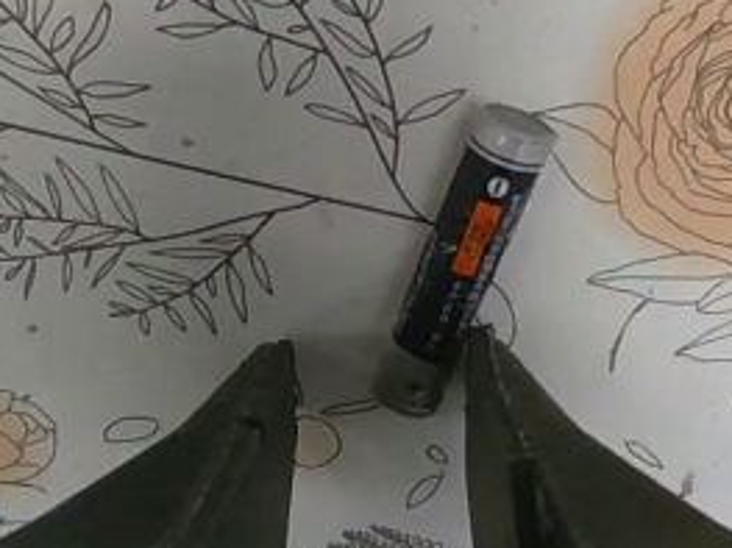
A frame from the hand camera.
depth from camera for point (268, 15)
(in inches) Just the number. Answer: 5
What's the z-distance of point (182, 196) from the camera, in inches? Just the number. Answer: 6
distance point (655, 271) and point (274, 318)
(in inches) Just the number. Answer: 2
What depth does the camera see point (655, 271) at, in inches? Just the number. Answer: 6
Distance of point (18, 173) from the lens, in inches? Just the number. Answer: 6
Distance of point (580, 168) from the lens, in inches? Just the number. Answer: 5
